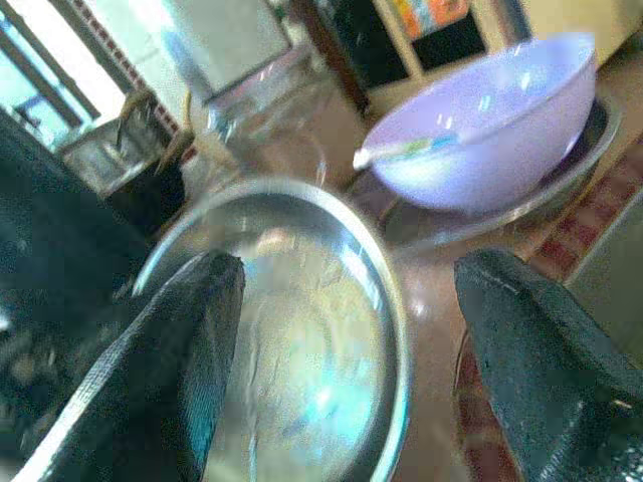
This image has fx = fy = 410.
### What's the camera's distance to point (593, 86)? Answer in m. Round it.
about 0.22 metres

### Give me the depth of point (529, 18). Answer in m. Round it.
about 0.27 metres

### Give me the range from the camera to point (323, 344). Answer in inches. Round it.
about 7 inches

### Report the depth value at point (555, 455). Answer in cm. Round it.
about 6 centimetres

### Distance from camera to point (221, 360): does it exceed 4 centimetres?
yes

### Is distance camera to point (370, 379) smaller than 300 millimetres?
yes

